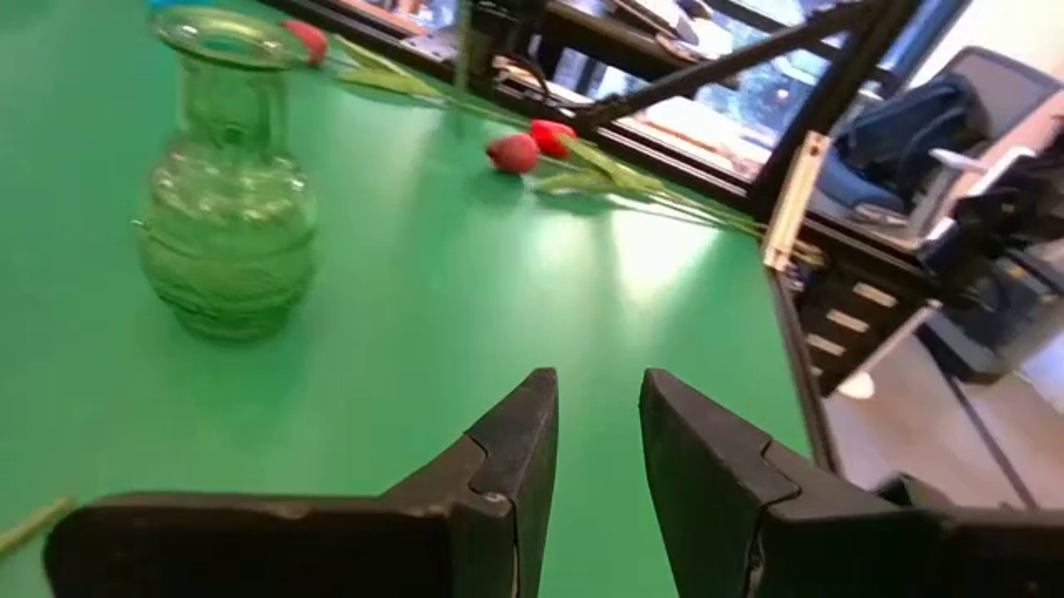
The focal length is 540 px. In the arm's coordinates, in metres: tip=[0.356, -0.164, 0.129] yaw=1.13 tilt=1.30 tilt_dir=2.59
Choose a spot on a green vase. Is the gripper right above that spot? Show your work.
Green vase: pixel (223, 176)
Spot straight below the gripper: below the picture
Gap right in the picture ≈ -0.123 m
Gap up in the picture ≈ 0.123 m
Picture right, in the arm's axes = (cos(yaw), sin(yaw)) = (cos(1.13), sin(1.13)) = (0.427, 0.904)
Picture up, in the arm's axes = (-sin(yaw), cos(yaw)) = (-0.904, 0.427)
Move = gap right · picture right + gap up · picture up = -0.123 · (0.427, 0.904) + 0.123 · (-0.904, 0.427) = (-0.164, -0.059) m
New position = tip + move = (0.356, -0.164) + (-0.164, -0.059) = (0.192, -0.223) m
Distance to move = √((-0.164)² + (-0.059)²) = 0.174 m
Lined up (within 0.02 m)? 0.174 ≥ 0.02, so no
